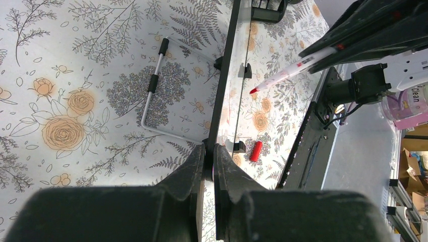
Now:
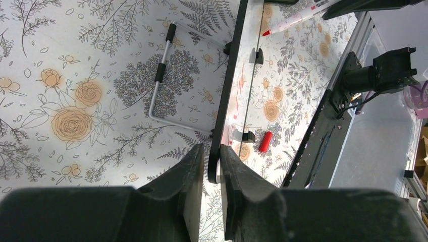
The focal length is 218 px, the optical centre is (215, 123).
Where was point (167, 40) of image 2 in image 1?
[160, 53]
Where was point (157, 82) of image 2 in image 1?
[150, 93]
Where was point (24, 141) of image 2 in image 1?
[12, 150]
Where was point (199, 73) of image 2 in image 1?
[190, 84]
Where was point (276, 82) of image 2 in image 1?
[263, 94]
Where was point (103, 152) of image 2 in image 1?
[95, 161]
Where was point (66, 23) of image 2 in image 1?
[61, 35]
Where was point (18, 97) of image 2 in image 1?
[9, 105]
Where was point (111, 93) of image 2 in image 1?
[103, 102]
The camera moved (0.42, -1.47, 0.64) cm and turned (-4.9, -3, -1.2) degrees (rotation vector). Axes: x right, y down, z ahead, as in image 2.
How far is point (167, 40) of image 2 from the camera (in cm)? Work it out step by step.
Match in image 1: (160, 53)
Lens distortion: small
Corrected for the turn = (160, 53) rotated by (4.9, 3, 1.2) degrees = (172, 32)
Shift in y = 32 - 40 = -8 px, too small to triangulate
Depth by eye ≈ 31.3 cm
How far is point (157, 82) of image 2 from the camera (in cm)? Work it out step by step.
Match in image 1: (150, 93)
Lens distortion: small
Corrected for the turn = (150, 93) rotated by (4.9, 3, 1.2) degrees = (162, 73)
Shift in y = 73 - 82 = -9 px, too small to triangulate
Depth by eye ≈ 30.0 cm
